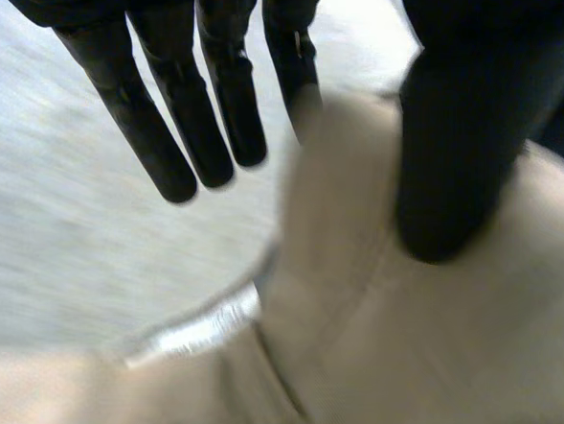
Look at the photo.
- How far away from the viewer does the spot at pixel (34, 110) sit?
- 56.5 cm
- distance from camera to the spot at pixel (249, 176)?
- 82.2 cm
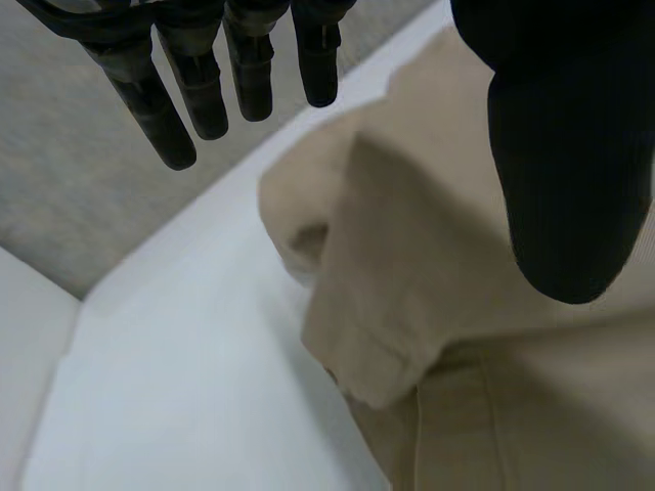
- How far away from the viewer does the spot at pixel (157, 316) sit?
- 43.7 cm
- distance from camera to the spot at pixel (71, 117)?
- 53.4 cm
